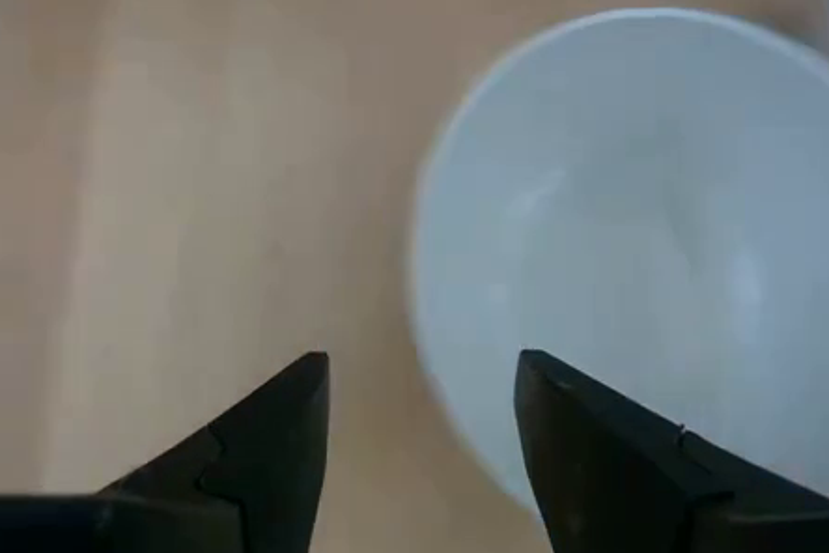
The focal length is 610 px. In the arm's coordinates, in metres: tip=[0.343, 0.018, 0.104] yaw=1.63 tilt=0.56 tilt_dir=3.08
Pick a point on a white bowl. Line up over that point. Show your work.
White bowl: pixel (682, 230)
Where the gripper would land: (369, 384)
Error right in the image ≈ 0.124 m
Error up in the image ≈ 0.060 m
Image right, in the arm's axes = (cos(yaw), sin(yaw)) = (cos(1.63), sin(1.63)) = (-0.059, 0.998)
Image up, in the arm's axes = (-sin(yaw), cos(yaw)) = (-0.998, -0.059)
Move = error right · image right + error up · image up = 0.124 · (-0.059, 0.998) + 0.060 · (-0.998, -0.059) = (-0.067, 0.120) m
New position = tip + move = (0.343, 0.018) + (-0.067, 0.120) = (0.276, 0.138) m
Distance to move = √((-0.067)² + 0.120²) = 0.137 m
Already lined up (within 0.02 m)? 0.137 ≥ 0.02, so no
